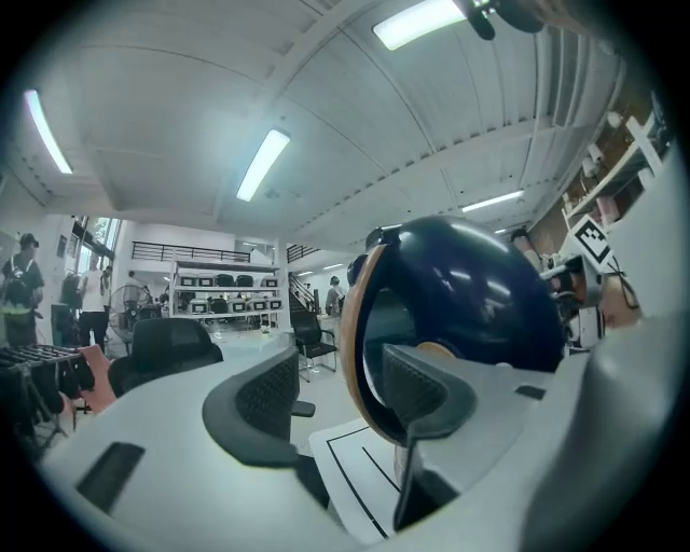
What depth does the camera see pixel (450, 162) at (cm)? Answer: 167.2 centimeters.
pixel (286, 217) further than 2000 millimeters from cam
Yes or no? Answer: Yes.
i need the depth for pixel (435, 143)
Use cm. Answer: 158.2 centimeters.
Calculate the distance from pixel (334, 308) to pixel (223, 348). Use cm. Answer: 215.4 centimeters.
